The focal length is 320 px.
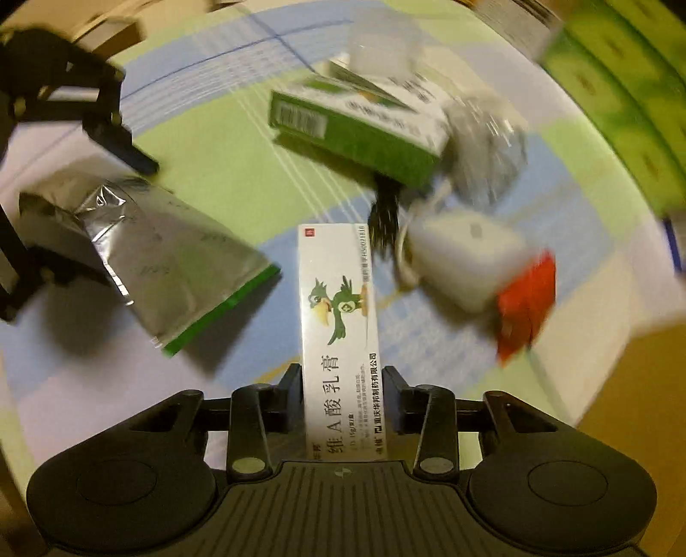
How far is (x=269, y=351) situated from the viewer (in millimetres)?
169

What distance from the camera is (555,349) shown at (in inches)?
7.51

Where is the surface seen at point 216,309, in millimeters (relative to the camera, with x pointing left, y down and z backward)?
(55, 6, -134)

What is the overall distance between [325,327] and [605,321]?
24.3cm

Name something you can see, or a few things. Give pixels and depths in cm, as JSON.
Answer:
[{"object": "white ointment box", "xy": [341, 316], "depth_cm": 13.1}]

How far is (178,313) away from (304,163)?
0.130 m

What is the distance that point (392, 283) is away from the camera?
18.7cm

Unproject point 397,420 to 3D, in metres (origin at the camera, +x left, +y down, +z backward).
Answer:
(-0.018, 0.041, -0.097)

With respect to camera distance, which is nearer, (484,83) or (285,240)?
(285,240)

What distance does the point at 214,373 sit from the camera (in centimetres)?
16.2

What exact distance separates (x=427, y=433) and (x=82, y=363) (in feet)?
0.659

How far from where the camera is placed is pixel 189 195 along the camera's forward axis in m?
0.185

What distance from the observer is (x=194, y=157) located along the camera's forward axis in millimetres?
193

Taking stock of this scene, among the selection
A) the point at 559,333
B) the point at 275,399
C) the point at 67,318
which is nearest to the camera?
the point at 275,399

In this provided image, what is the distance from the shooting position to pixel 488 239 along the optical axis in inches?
6.03

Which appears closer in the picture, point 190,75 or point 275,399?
point 275,399

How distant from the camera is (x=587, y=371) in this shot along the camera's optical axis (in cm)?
19.0

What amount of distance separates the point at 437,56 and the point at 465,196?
0.191 metres
